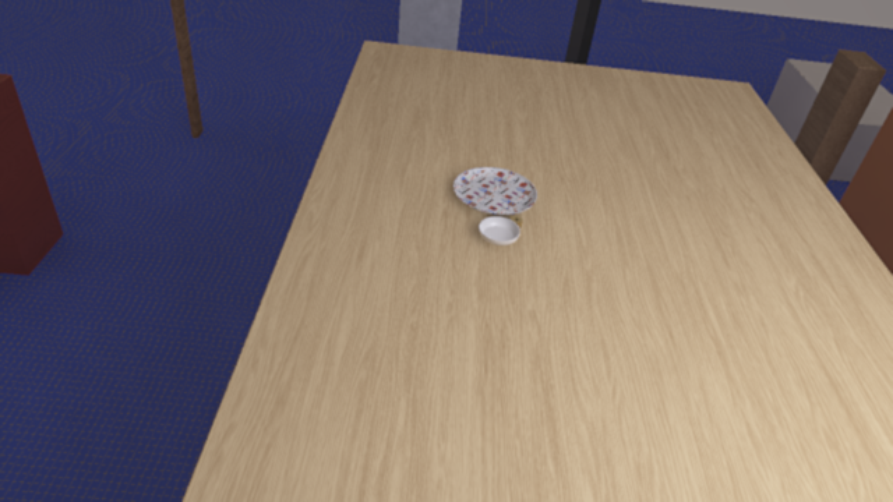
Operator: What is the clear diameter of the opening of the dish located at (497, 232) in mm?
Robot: 71 mm
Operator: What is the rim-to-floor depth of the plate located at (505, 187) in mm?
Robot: 12 mm
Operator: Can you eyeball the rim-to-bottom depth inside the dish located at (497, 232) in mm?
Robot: 15 mm
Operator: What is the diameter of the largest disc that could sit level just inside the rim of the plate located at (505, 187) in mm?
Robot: 161 mm
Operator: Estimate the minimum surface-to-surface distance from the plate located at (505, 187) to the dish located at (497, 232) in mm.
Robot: 19 mm
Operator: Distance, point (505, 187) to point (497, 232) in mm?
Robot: 157 mm
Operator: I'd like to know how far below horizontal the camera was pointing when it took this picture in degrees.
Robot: 38 degrees
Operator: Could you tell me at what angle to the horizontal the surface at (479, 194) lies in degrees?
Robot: 0 degrees
